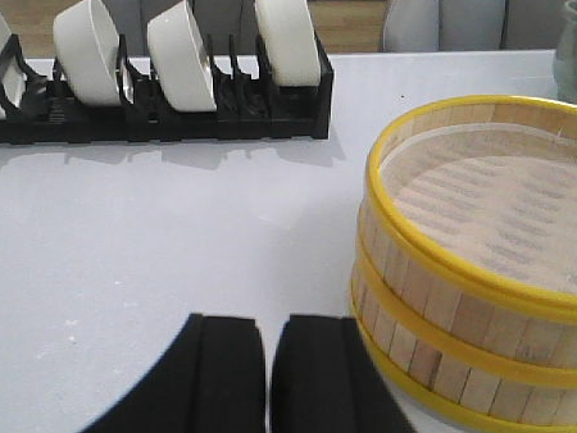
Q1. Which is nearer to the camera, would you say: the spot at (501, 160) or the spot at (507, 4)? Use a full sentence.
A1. Of the spot at (501, 160) and the spot at (507, 4), the camera is closer to the spot at (501, 160).

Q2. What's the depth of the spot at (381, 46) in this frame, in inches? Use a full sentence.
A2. The camera sees the spot at (381, 46) at a depth of 37.8 inches.

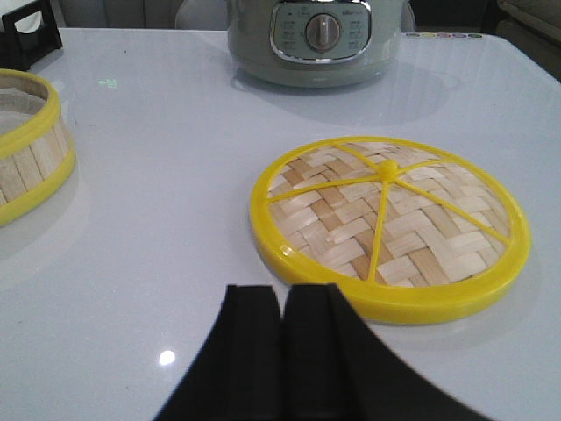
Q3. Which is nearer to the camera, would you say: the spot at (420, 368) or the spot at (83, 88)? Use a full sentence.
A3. Of the spot at (420, 368) and the spot at (83, 88), the camera is closer to the spot at (420, 368).

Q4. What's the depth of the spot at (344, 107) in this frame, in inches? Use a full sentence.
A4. The camera sees the spot at (344, 107) at a depth of 21.7 inches.

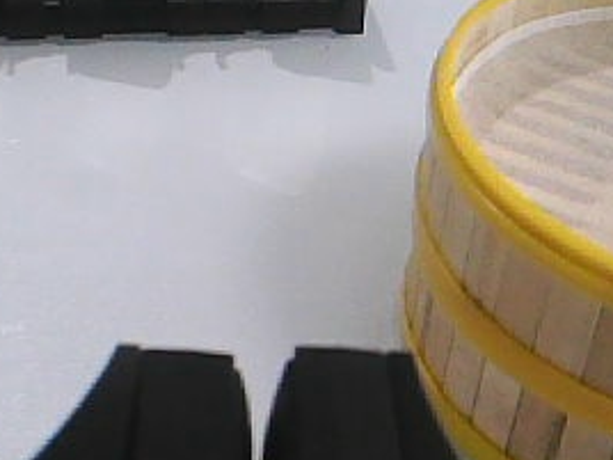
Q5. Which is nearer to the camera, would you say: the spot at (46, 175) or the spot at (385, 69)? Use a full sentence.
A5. Of the spot at (46, 175) and the spot at (385, 69), the camera is closer to the spot at (46, 175).

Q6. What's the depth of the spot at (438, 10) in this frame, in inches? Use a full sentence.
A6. The camera sees the spot at (438, 10) at a depth of 28.3 inches.

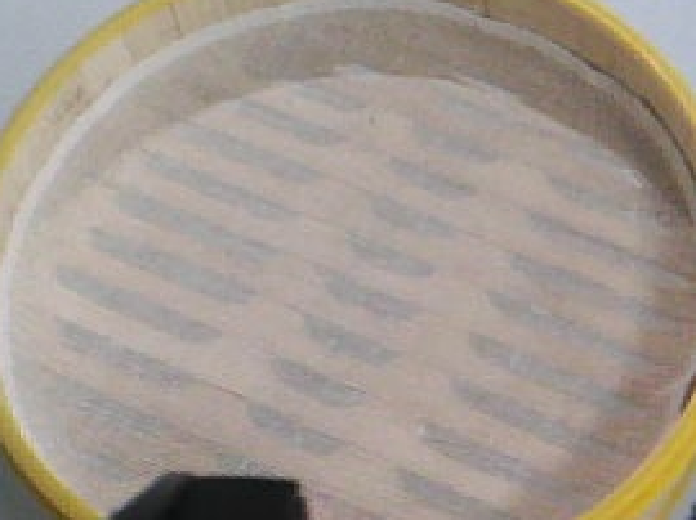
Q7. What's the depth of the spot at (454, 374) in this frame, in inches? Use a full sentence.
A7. The camera sees the spot at (454, 374) at a depth of 14.7 inches.

